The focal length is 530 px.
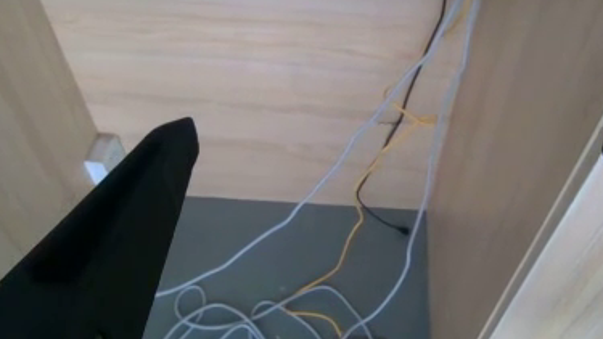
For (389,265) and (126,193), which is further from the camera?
(389,265)

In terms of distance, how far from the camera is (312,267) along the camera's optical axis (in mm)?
1211

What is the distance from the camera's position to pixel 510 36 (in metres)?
0.65

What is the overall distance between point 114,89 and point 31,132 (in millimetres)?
186

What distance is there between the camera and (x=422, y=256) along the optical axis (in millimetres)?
1206

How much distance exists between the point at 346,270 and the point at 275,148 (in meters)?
0.31

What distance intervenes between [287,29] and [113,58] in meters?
0.34

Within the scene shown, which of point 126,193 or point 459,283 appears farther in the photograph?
point 459,283

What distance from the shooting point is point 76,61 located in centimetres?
108.5

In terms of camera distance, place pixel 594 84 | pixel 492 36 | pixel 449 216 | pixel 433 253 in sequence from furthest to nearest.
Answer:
1. pixel 433 253
2. pixel 449 216
3. pixel 492 36
4. pixel 594 84

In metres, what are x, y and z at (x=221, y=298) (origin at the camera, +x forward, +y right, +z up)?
(1.190, -0.163, -0.273)

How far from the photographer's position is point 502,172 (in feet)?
2.13

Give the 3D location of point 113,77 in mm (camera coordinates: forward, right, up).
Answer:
(1101, -357, 178)

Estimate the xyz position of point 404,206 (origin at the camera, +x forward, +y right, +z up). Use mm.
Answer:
(1271, 249, -89)

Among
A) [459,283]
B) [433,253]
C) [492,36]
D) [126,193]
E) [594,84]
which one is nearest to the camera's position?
[126,193]

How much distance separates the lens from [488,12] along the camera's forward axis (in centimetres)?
77.2

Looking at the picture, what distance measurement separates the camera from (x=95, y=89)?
44.55 inches

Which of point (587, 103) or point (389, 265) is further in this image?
point (389, 265)

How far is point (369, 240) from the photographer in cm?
123.8

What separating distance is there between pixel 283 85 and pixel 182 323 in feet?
1.75

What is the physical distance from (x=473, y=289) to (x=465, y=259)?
7.0 cm

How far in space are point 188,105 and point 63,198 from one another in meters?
0.29

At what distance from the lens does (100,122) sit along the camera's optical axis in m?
1.21
